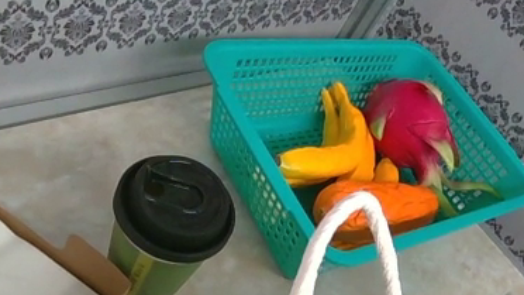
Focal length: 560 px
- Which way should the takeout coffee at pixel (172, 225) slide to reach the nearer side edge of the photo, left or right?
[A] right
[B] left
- [B]
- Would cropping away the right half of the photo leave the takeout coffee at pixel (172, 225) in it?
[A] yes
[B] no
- [A]
